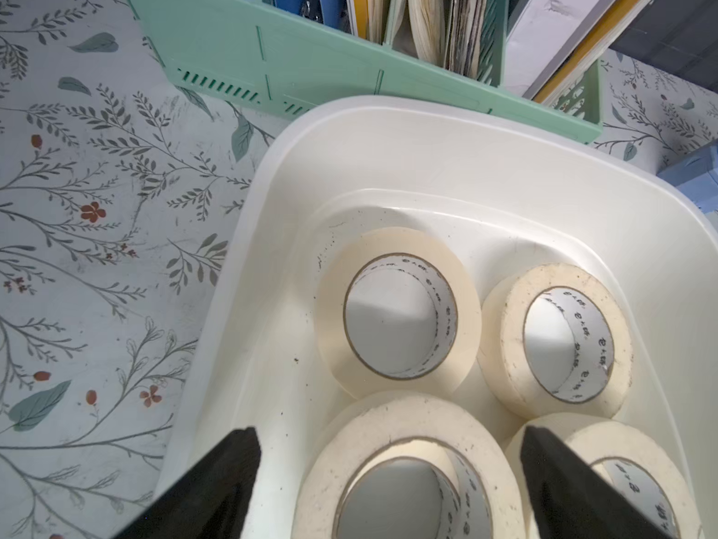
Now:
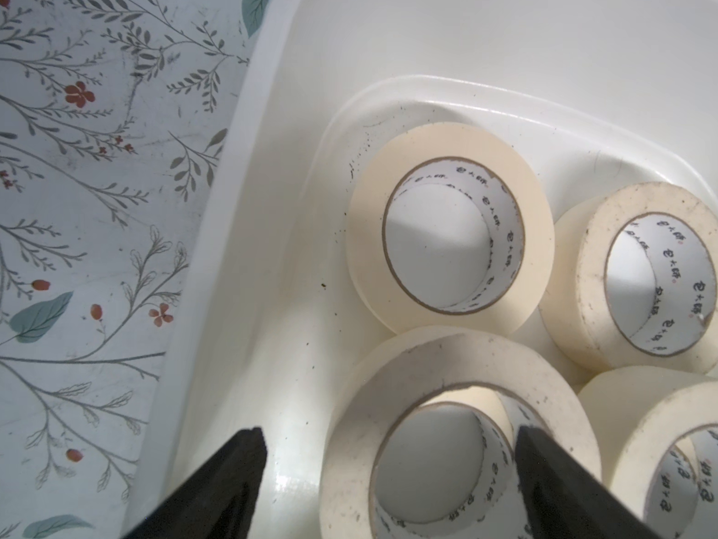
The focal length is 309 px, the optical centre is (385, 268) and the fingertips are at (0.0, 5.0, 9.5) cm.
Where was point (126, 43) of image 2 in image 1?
[136, 171]
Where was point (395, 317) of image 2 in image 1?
[354, 385]
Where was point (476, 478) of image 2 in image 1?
[436, 529]
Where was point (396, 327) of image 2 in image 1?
[356, 393]
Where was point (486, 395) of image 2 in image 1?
[431, 448]
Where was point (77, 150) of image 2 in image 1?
[86, 257]
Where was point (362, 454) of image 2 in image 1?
[325, 506]
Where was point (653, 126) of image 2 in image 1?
[551, 218]
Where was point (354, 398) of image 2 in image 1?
[318, 458]
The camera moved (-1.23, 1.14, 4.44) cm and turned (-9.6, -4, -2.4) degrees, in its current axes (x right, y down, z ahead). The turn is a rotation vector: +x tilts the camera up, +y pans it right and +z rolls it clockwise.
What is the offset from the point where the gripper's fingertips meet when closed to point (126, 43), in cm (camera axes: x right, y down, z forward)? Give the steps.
Same point in image 1: (136, 171)
Lens distortion: small, but non-square pixels can throw off triangulation
Depth by eye: about 18.6 cm
Right of the camera: about -15.6 cm
Down from the camera: about -12.7 cm
From the fingertips = (right, down, depth) - fingertips = (-15.6, -12.7, 18.6) - (0.0, 5.0, 9.5) = (-15.6, -17.7, 9.1) cm
Between the fingers? no
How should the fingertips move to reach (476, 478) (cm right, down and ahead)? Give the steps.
Same point in image 1: (436, 529)
Lens distortion: small
Without the rotation = (436, 529) rotated by (9.6, 4, 2.4) degrees = (442, 455)
Disparity in x = 442 - 476 = -34 px
Pixels from centre = 442 - 385 = 57 px
Depth = (focal length * move right - pixels from centre * move ahead) / disparity = (309 * (-1.23) - 57 * 4.44) / (-34) = (-380.07 - 253.08) / (-34) = -633.15 / (-34) = 18.6 cm
Right of the camera: about 5.5 cm
Down from the camera: about 11.8 cm
From the fingertips = (right, down, depth) - fingertips = (5.5, 11.8, 18.6) - (0.0, 5.0, 9.5) = (5.5, 6.8, 9.1) cm
Between the fingers? no
